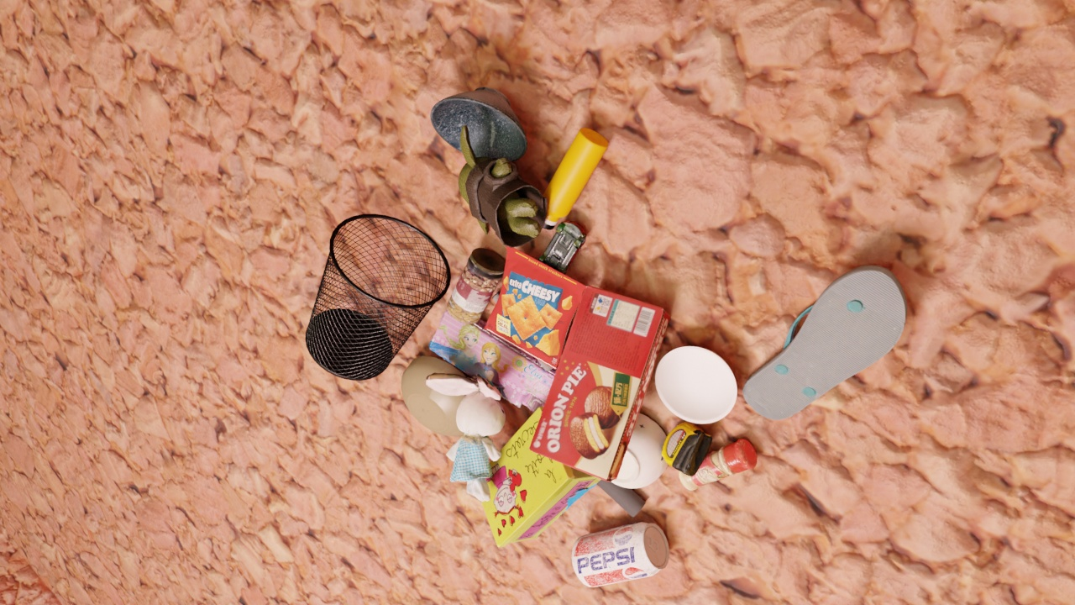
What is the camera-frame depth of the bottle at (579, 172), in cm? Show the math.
Edge pixels: (598, 133), (544, 226)
Real size across the line of sight: about 14.3 cm
Size in pixels = sqrt((598 - 544)^2 + (226 - 133)^2) = 108 px
Focal length: about 770 px
Depth = focal length * real size / size in pixels = 770 * 14.3 / 108 = 102.0 cm
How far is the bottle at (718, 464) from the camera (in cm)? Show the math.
Edge pixels: (679, 478), (755, 450)
Real size across the line of sight: about 11.1 cm
Size in pixels = sqrt((755 - 679)^2 + (478 - 450)^2) = 81 px
Depth = focal length * real size / size in pixels = 770 * 11.1 / 81 = 105.5 cm
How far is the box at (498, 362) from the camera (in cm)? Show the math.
Edge pixels: (436, 330), (546, 397)
Real size across the line of sight: about 19.7 cm
Size in pixels = sqrt((546 - 436)^2 + (397 - 330)^2) = 129 px
Depth = focal length * real size / size in pixels = 770 * 19.7 / 129 = 117.6 cm
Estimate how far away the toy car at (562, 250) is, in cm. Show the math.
Edge pixels: (574, 223), (550, 267)
Real size across the line of sight: about 6.9 cm
Size in pixels = sqrt((574 - 550)^2 + (267 - 223)^2) = 50 px
Depth = focal length * real size / size in pixels = 770 * 6.9 / 50 = 106.3 cm
